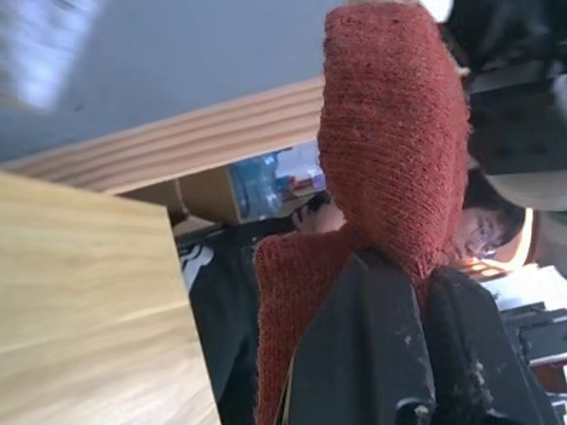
How far away from the viewer does the spot at pixel column 407, row 197 sit?
Options: 9.0 cm | 13.9 cm | 5.8 cm
Answer: 9.0 cm
Along the viewing direction, how far away is the spot at pixel column 447, row 74?
Options: 4.7 cm | 1.1 cm | 2.2 cm | 9.9 cm
Answer: 9.9 cm
Give an estimate of the distance between the spot at pixel column 407, row 197 and the spot at pixel column 179, row 390.
Options: 38.9 cm | 21.5 cm
Answer: 38.9 cm
What's the depth of the spot at pixel column 179, row 390 in this frame?
Options: 43.9 cm | 22.5 cm
Answer: 43.9 cm
The spot at pixel column 239, row 133 — depth?
Options: 57.1 cm | 27.1 cm | 12.9 cm
Answer: 57.1 cm
I want the one farther from the camera, the spot at pixel column 139, row 157 or the spot at pixel column 43, row 250.
Options: the spot at pixel column 43, row 250 | the spot at pixel column 139, row 157
Answer: the spot at pixel column 139, row 157
